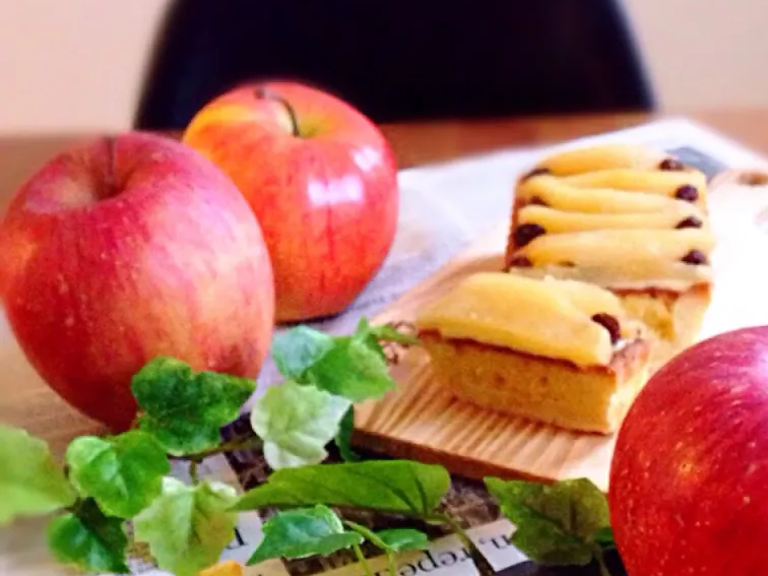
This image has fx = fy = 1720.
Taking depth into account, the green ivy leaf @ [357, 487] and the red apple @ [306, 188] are 0.155 metres apart.
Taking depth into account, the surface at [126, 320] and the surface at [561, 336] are 0.132 metres apart.
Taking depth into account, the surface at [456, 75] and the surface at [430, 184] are 0.096 metres apart.
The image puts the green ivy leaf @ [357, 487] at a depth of 0.465 metres.
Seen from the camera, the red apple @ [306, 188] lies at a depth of 0.577 metres.
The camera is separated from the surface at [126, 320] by 0.494 metres.
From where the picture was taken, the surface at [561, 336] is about 0.532 metres away.
